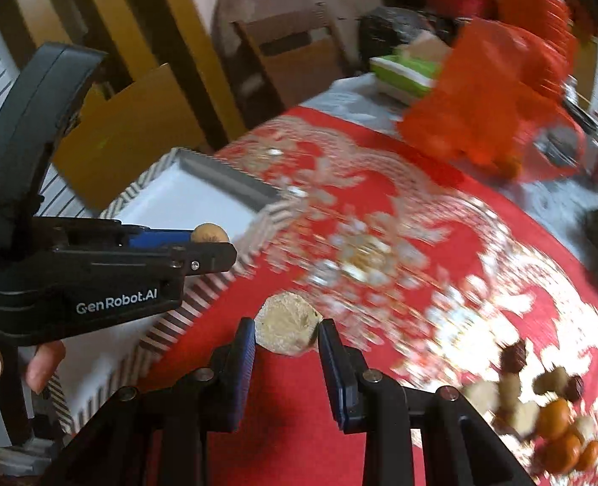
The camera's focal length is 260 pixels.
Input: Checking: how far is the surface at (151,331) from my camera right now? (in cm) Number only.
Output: 17
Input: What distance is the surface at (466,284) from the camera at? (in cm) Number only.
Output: 18
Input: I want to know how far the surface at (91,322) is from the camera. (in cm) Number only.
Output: 6
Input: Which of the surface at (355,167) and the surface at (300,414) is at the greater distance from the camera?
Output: surface at (355,167)
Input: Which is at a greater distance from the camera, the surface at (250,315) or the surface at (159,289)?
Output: surface at (250,315)
